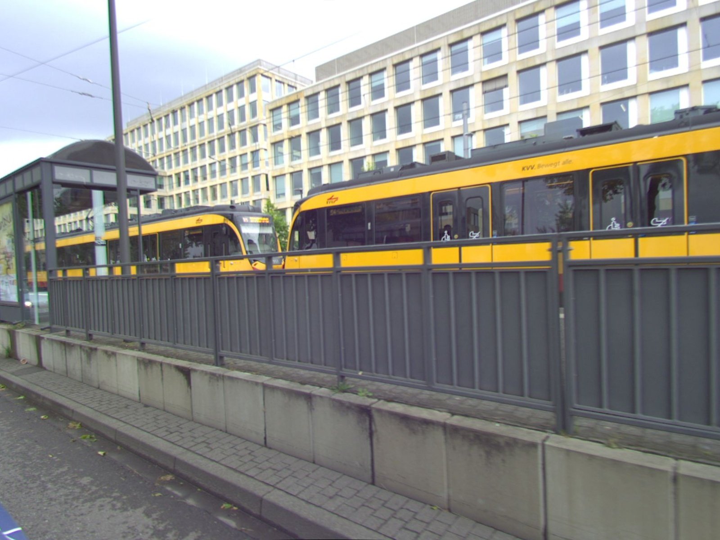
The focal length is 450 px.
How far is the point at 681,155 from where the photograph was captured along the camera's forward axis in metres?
8.37

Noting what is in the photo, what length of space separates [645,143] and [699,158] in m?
0.88

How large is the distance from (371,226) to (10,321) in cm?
837

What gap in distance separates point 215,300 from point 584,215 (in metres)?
8.03

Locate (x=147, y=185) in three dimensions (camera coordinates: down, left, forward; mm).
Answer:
(-1452, 3725, 7660)

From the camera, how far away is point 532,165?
9.91 m

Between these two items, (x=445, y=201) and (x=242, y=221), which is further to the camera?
(x=242, y=221)

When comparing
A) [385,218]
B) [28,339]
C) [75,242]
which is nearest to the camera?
[28,339]

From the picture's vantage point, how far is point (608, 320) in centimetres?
211

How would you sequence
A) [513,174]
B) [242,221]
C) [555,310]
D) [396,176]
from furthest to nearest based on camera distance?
[242,221] → [396,176] → [513,174] → [555,310]

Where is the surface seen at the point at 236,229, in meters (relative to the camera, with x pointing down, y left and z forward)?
(-1.45, 4.61, 16.41)

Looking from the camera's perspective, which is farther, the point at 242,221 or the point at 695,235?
the point at 242,221

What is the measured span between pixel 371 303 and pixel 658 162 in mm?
8086

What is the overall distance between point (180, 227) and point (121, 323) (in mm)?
14207

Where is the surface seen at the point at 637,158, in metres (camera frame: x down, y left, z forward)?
(-2.03, -5.18, 8.76)

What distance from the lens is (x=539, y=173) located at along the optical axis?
9.79 m

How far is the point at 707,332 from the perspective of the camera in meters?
1.92

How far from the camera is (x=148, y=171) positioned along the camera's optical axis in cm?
768

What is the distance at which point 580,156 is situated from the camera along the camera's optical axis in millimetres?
9330

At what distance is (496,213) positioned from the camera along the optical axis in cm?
1042

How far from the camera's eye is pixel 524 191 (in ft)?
39.3

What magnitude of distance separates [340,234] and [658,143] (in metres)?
8.26

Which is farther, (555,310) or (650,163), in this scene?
(650,163)
